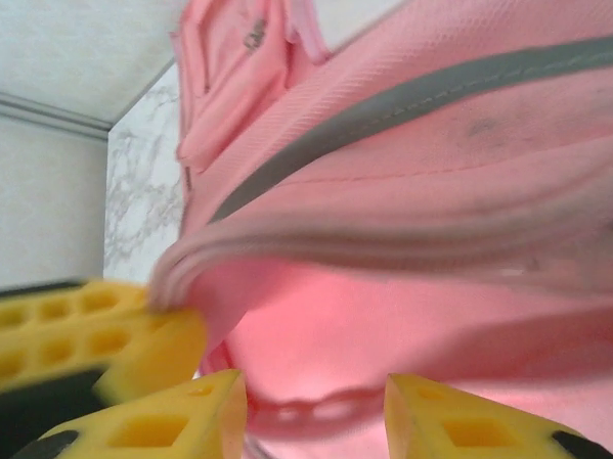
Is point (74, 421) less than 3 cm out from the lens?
No

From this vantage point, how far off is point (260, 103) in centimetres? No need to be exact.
The distance between the lens and point (260, 103) is 21 cm.

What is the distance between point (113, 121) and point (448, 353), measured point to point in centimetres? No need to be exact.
The distance separating point (113, 121) and point (448, 353) is roughly 76 cm.

